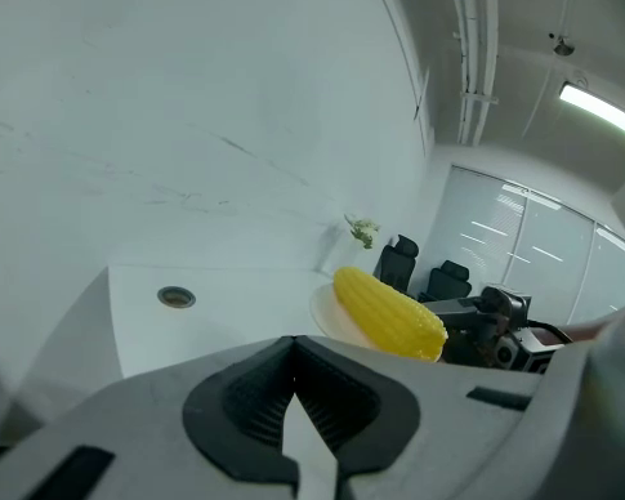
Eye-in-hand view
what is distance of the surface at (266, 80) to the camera 37.0 centimetres
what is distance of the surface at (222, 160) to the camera 38.4 centimetres
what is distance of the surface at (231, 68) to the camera 29.8 centimetres
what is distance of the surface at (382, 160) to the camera 106.0 centimetres
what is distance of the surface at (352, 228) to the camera 89.9 centimetres
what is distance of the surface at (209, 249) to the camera 44.8 centimetres
